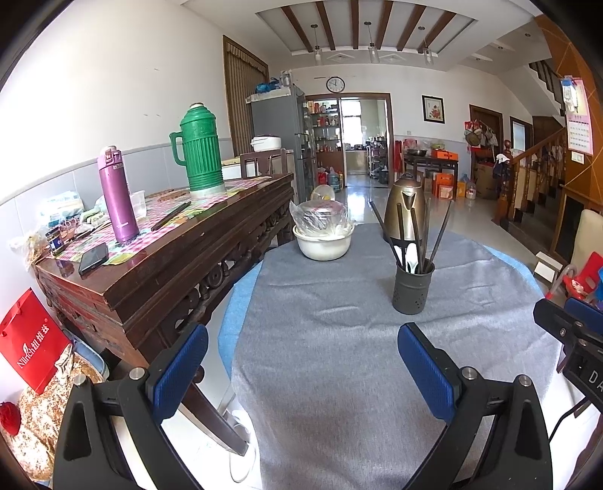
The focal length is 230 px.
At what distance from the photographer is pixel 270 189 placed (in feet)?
2.688

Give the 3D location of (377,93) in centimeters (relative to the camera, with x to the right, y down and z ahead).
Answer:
(149.9, -323.1, 351.2)

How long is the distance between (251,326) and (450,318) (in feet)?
1.354

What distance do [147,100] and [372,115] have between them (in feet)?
13.857

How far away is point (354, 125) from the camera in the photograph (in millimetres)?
4168

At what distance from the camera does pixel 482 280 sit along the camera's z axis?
490 millimetres

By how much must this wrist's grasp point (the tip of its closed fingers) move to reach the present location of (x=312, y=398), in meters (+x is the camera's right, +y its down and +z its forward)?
(0.018, 0.175, 0.172)

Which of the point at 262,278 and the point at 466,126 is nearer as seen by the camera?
the point at 262,278

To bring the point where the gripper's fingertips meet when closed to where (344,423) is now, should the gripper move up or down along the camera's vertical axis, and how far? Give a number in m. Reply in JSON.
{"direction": "down", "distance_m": 0.194}

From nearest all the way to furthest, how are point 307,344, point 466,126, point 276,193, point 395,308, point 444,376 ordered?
point 444,376 < point 307,344 < point 395,308 < point 276,193 < point 466,126

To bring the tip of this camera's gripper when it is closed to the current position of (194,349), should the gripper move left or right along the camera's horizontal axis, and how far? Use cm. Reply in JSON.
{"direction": "left", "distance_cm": 4.9}

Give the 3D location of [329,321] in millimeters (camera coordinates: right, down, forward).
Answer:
(57, 125, 450)

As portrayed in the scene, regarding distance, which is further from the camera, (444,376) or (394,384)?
(394,384)

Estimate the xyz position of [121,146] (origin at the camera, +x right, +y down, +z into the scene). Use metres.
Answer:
(-1.115, -0.702, 0.991)

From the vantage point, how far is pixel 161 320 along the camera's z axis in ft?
1.153

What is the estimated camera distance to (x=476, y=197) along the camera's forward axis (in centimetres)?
364.9

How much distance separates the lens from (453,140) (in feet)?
11.617

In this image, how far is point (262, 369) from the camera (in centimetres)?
35.8

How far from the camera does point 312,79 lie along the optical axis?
11.802ft

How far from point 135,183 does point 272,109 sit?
7.108 ft

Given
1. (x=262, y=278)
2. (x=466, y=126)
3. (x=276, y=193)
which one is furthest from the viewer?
(x=466, y=126)

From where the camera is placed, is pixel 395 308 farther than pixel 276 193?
No

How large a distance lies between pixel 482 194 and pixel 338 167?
123.37 inches

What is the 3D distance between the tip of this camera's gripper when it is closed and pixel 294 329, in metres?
0.325

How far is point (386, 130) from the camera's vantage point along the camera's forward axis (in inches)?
153.79

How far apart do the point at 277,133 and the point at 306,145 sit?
0.546 metres

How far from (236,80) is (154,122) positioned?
1.604 meters
